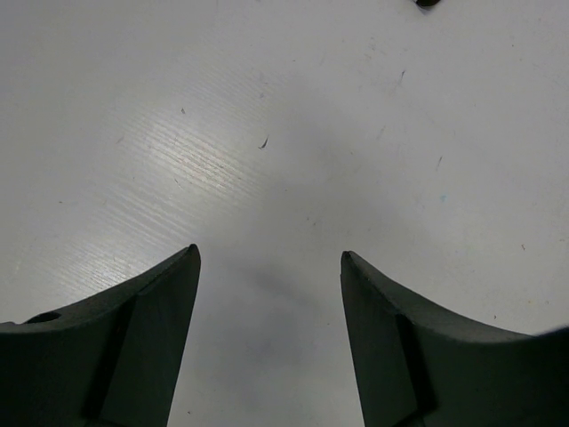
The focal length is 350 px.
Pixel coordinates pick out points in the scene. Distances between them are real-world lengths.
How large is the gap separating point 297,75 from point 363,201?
122mm

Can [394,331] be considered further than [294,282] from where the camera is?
No

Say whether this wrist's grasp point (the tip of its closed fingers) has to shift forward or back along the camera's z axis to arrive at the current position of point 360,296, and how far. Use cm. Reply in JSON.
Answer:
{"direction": "back", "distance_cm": 3.7}

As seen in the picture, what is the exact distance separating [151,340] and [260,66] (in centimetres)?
24.9

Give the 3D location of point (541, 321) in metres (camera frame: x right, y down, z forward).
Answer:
(0.263, 0.107, 0.349)

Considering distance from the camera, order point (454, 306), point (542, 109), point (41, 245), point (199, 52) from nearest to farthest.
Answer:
1. point (41, 245)
2. point (199, 52)
3. point (454, 306)
4. point (542, 109)

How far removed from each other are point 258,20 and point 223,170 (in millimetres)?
129

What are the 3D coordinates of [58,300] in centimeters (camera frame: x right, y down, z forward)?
(-16.8, 6.3, 25.7)

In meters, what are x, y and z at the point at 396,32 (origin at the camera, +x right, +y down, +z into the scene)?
(0.104, -0.167, 0.315)

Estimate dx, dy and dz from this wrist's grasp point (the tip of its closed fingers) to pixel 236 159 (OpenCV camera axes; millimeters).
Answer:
(-32, -63, 135)

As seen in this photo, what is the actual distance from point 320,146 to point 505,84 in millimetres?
204

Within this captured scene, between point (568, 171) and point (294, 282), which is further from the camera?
point (568, 171)

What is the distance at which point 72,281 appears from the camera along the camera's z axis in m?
0.259

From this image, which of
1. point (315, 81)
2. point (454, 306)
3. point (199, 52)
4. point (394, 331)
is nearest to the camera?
point (394, 331)

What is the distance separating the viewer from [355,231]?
1.003ft

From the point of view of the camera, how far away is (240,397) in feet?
0.938

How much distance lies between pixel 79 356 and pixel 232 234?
0.220 metres

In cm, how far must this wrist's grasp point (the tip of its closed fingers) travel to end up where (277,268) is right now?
14.5

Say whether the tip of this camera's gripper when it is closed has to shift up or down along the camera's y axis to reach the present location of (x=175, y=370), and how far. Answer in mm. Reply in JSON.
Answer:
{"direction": "down", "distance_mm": 36}

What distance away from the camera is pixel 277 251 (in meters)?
0.291

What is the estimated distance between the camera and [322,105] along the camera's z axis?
299 millimetres

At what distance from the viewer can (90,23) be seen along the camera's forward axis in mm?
261

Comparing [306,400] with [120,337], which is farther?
[306,400]

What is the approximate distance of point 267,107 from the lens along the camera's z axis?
28.9cm

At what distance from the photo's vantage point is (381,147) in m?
0.311

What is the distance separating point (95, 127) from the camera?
0.859 ft

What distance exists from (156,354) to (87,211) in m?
0.199
